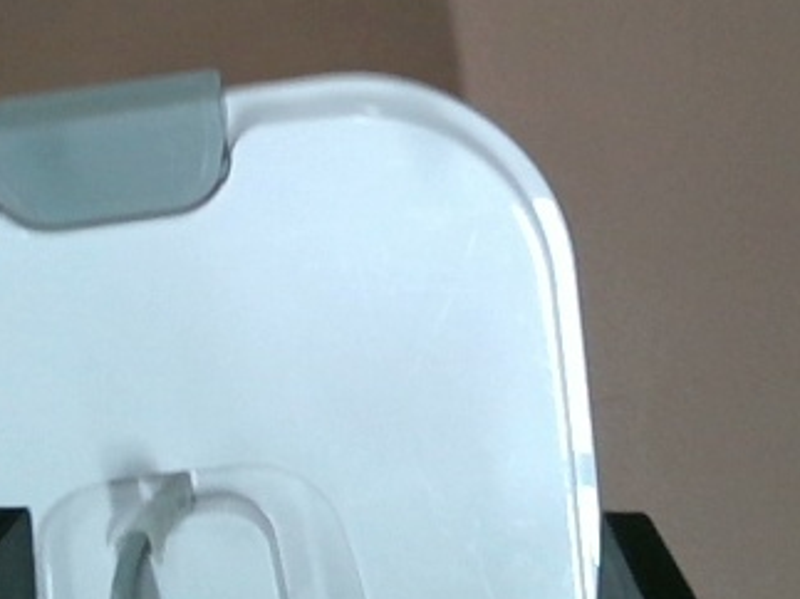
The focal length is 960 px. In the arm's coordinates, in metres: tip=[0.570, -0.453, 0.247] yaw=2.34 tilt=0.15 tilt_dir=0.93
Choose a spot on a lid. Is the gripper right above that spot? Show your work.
Lid: at (273, 377)
Going straight down, the gripper lands at: (329, 344)
Gap right in the image ≈ -0.015 m
Gap up in the image ≈ -0.010 m
Image right, in the arm's axes = (cos(yaw), sin(yaw)) = (cos(2.34), sin(2.34)) = (-0.696, 0.718)
Image up, in the arm's axes = (-sin(yaw), cos(yaw)) = (-0.718, -0.696)
Move = gap right × image right + gap up × image up = -0.015 × (-0.696, 0.718) + (-0.010) × (-0.718, -0.696) = (0.018, -0.004) m
Target = tip + move = (0.570, -0.453) + (0.018, -0.004) = (0.588, -0.457) m
Length of the move = √(0.018² + (-0.004)²) = 0.018 m
Lined up (within 0.02 m)? 0.018 < 0.02, so yes
